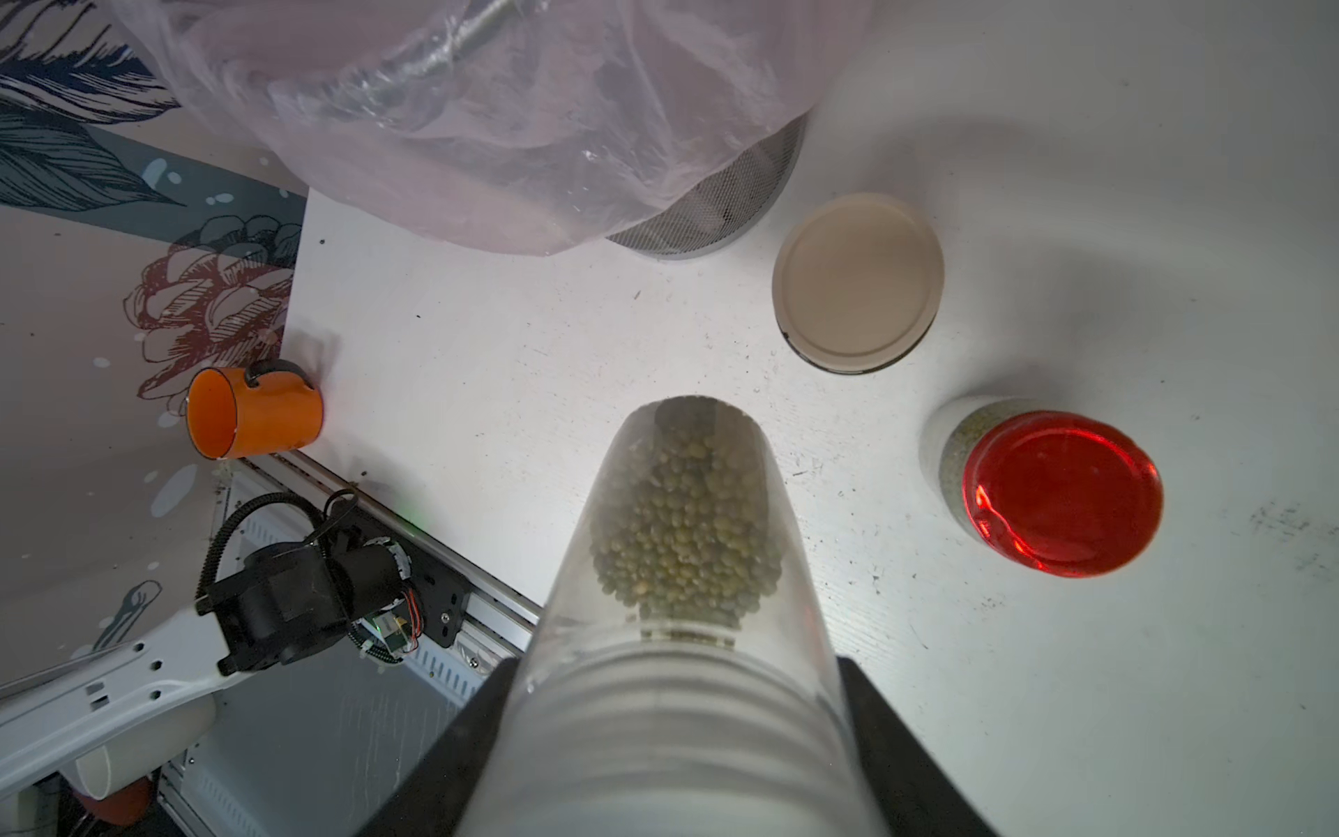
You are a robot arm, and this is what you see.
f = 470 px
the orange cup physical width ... 3.4in.
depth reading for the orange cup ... 18.4in.
